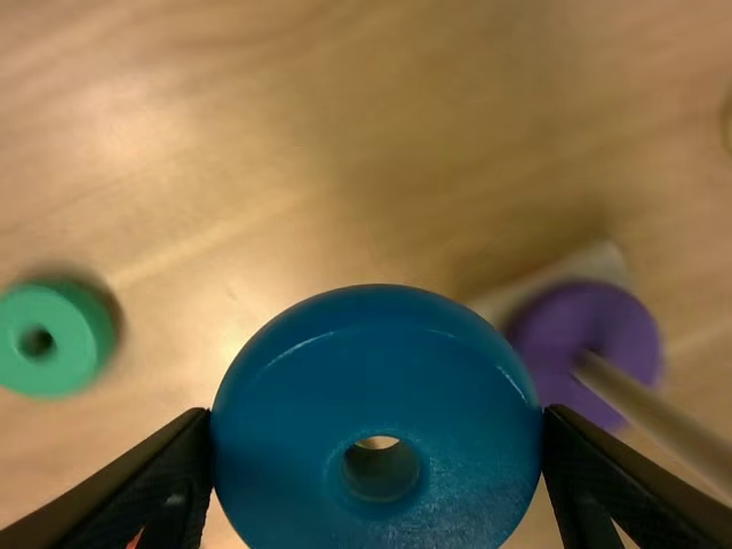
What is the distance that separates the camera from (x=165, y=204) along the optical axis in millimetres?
216

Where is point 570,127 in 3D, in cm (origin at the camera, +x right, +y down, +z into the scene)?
(10.1, -7.3, 22.5)

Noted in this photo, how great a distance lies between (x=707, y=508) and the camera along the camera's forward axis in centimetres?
5.5

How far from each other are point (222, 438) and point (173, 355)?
0.166 meters

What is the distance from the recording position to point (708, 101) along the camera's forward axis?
22.8 centimetres

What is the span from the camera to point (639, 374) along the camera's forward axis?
20.9 cm

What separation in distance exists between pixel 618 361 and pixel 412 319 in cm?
17.0

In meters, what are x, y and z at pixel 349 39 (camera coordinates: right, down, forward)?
(-0.010, -0.110, 0.210)

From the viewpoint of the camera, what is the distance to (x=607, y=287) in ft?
0.668

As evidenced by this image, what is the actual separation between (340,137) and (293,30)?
2.09 inches

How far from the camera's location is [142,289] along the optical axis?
0.730ft

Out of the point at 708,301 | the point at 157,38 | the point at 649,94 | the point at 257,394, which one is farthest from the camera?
the point at 708,301

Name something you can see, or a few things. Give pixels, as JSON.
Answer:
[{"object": "dark blue ring", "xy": [378, 326]}]

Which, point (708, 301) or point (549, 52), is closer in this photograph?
point (549, 52)

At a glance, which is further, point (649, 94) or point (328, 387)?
point (649, 94)

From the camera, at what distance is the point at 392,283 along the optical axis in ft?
0.760

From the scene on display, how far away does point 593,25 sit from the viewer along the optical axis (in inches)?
8.56

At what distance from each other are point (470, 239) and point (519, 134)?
0.190 ft
